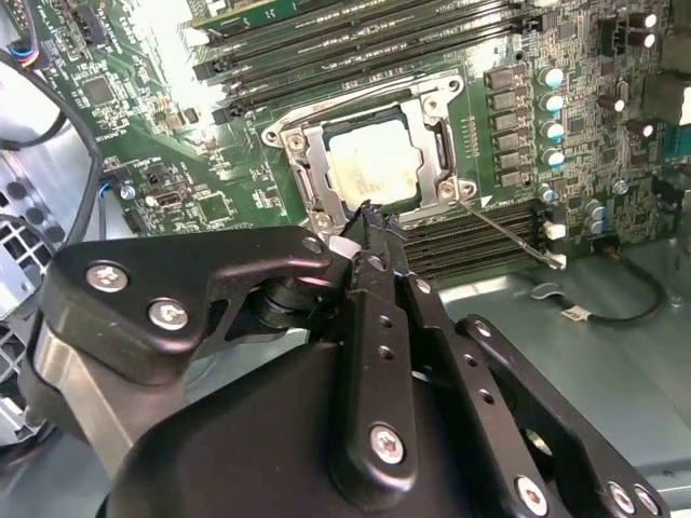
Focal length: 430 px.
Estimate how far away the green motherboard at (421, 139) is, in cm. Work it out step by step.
Physical size: about 29.4 cm
Opposite edges: (97, 139), (663, 139)
Size in pixels = 663 - 97 = 566 px
Distance = focal length * physical size / size in pixels = 430 * 29.4 / 566 = 22.3 cm
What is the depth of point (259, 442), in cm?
6.0
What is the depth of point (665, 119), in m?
0.197
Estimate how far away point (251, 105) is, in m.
0.209
